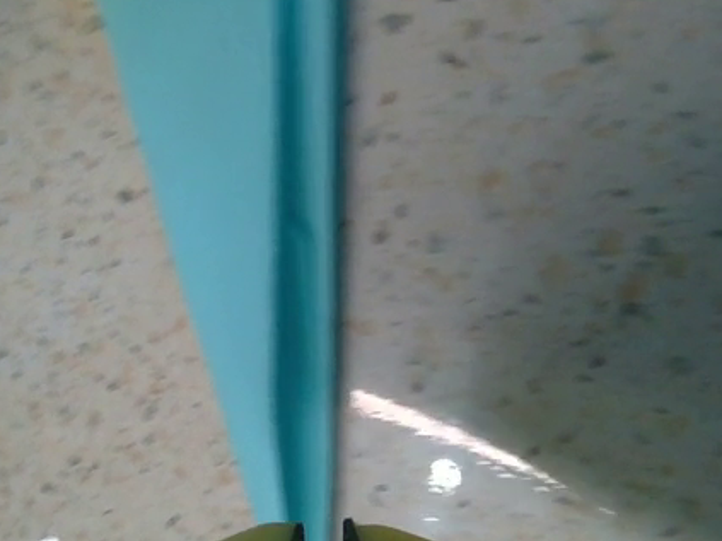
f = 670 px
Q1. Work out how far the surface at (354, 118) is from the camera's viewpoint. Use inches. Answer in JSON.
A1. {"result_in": 4.6}

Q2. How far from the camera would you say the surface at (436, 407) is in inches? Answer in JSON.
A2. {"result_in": 4.6}

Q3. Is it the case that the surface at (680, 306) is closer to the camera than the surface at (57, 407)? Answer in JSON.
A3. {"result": true}

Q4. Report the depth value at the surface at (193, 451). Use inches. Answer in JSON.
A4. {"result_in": 5.8}

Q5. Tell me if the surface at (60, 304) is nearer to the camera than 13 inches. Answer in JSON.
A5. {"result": true}

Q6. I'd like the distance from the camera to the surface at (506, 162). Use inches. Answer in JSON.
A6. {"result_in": 4.2}

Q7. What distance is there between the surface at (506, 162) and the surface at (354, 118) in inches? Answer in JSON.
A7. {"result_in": 1.1}

